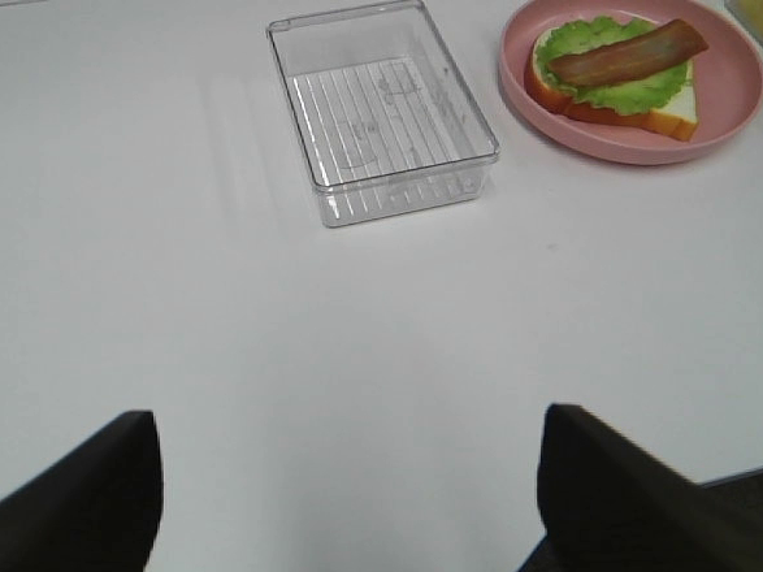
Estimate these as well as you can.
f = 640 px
Q1. Would a 100 mm advance of the TCP along its approach vector fall short of the plate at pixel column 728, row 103? (yes/no)
A1. yes

Q2. The plate is the target. How far do I shift sideways and vertically to align?
A2. 263 mm to the right; 31 mm up

Q3. Along the approach vector, what's the offset from the TCP to the lettuce?
A3. 333 mm

Q4. lateral offset of the lettuce from the end effector's fingertips.
A4. 194 mm to the right

